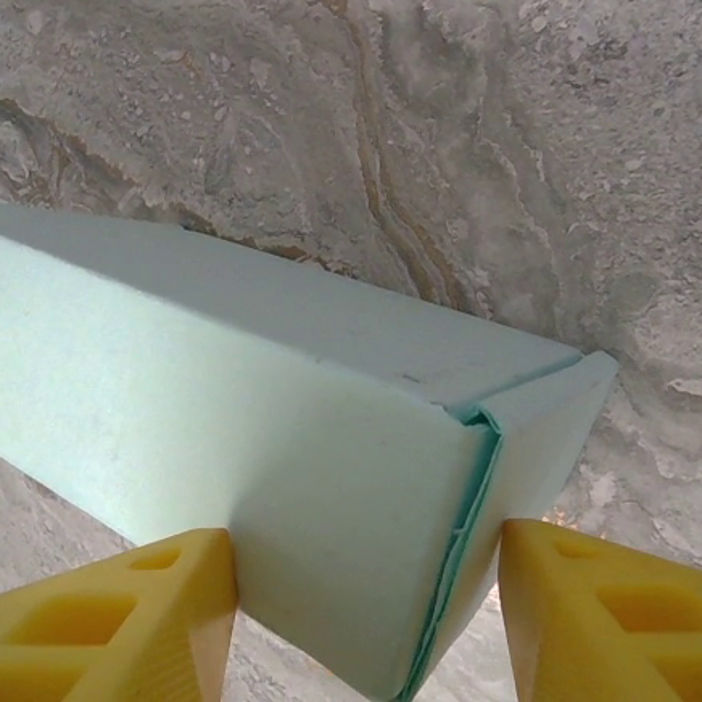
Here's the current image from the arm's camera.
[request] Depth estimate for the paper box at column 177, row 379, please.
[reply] 95 mm
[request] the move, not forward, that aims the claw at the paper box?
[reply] 29 mm left and 23 mm up
